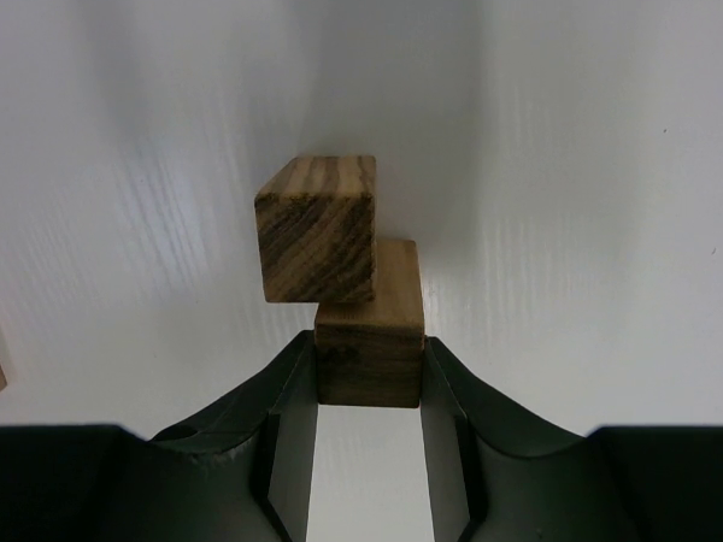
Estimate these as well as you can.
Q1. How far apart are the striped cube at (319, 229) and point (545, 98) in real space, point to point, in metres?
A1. 0.096

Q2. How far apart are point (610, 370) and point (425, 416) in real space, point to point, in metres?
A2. 0.118

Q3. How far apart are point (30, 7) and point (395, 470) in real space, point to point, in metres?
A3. 0.225

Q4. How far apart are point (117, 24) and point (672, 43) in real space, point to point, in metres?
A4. 0.180

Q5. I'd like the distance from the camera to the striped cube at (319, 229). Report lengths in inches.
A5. 4.6

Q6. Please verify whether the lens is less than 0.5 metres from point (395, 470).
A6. Yes.

